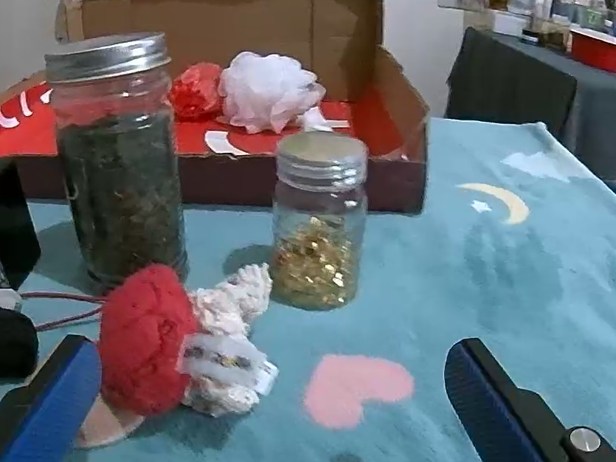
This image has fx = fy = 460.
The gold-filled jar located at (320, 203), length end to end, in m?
~0.085 m
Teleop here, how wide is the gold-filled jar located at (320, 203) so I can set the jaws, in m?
~0.042 m
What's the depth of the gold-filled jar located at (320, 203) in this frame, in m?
~0.196 m
